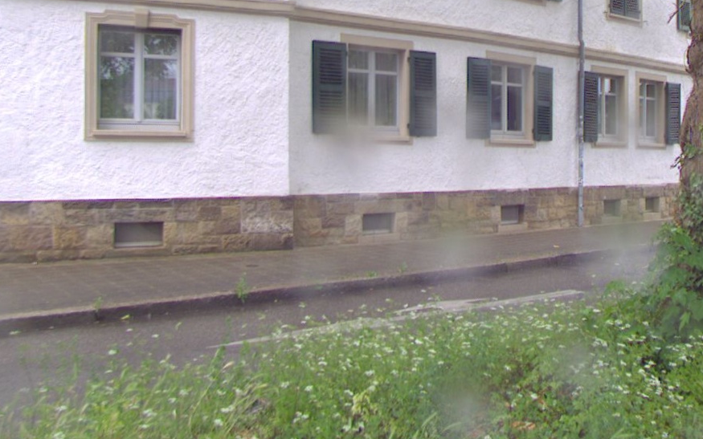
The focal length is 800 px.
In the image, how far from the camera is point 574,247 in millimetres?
13141

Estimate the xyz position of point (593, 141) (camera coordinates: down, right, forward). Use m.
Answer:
(-1.68, 5.47, 17.52)

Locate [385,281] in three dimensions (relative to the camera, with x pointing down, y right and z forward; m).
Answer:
(0.78, 0.47, 10.67)

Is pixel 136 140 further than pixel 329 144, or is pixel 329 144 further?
pixel 329 144

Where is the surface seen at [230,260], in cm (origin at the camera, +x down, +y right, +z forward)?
(56, -171, 1185)

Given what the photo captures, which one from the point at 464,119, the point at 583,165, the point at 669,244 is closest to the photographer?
the point at 669,244

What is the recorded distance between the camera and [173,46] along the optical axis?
42.1 feet

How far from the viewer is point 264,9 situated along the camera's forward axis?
12.6 metres

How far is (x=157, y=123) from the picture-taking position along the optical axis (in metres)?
12.5

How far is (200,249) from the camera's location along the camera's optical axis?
41.1 feet

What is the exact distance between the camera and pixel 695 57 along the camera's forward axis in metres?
4.83

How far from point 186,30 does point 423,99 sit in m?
4.44

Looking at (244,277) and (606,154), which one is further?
(606,154)

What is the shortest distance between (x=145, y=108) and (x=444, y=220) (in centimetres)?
564

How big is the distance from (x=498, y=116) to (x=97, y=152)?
8.17 meters

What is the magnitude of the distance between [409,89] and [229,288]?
6.13 m

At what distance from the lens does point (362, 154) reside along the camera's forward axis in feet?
45.9

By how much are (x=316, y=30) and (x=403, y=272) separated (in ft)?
15.5

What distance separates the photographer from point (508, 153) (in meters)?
15.9

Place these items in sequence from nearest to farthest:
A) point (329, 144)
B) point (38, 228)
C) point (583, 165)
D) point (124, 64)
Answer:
point (38, 228), point (124, 64), point (329, 144), point (583, 165)

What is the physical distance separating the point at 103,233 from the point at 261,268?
105 inches

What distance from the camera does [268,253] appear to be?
1252 cm

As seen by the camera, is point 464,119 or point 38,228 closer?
point 38,228
